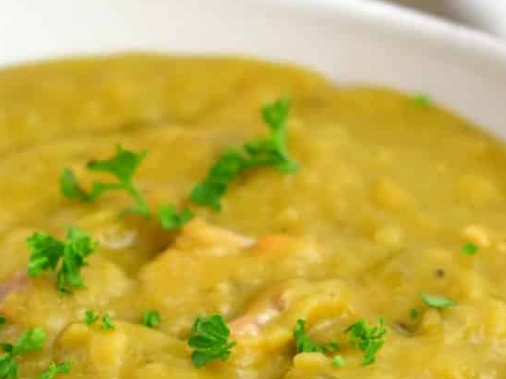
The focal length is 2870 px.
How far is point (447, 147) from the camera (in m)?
0.43
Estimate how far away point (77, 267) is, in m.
0.40
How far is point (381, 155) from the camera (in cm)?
42.3
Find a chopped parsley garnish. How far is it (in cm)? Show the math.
Location: (248, 157)
Edges: (191, 202), (290, 108)
Size in the image = sqrt((290 - 191)^2 + (202 - 108)^2) = 137 px
Actual size: about 2.0 cm
Distance = focal length * actual size / size in the image = 2870 * 2.0 / 137 = 41.9 cm
